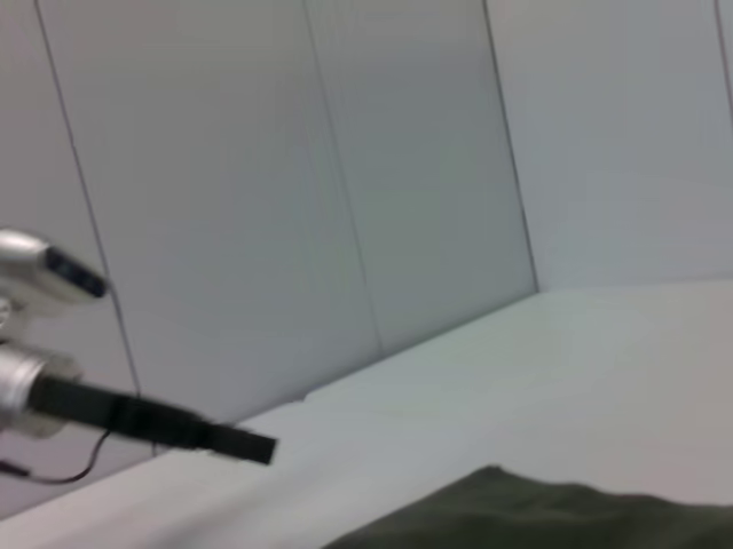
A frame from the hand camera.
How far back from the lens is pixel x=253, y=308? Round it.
38 in

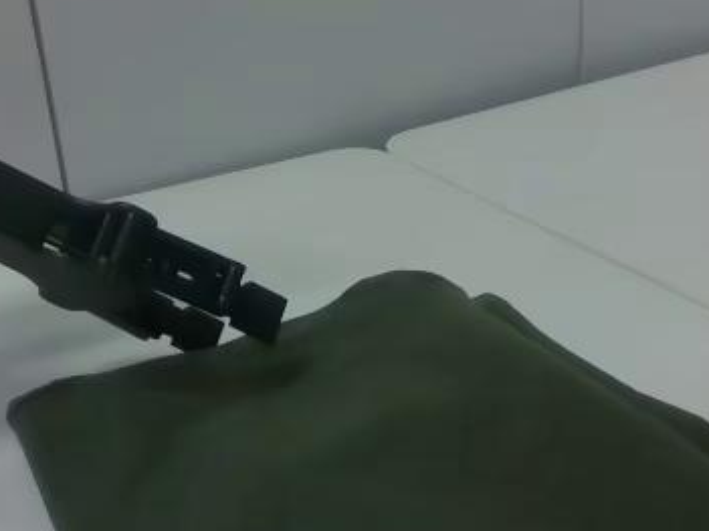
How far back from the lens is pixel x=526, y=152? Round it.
31 in

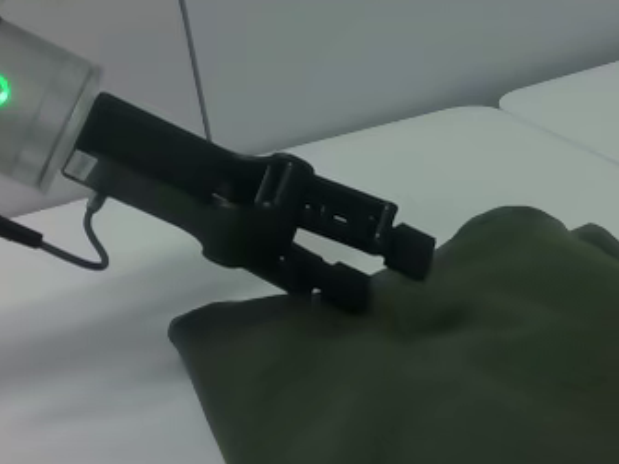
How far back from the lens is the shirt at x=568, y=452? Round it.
16 in

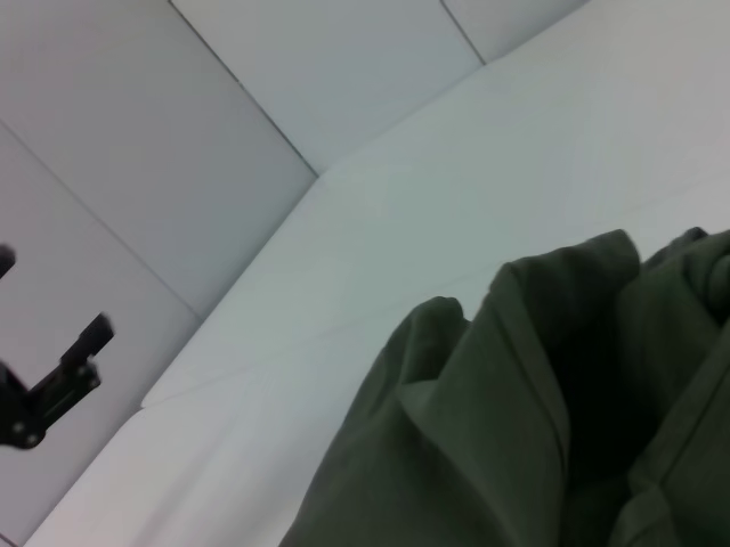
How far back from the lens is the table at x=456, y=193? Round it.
28 in

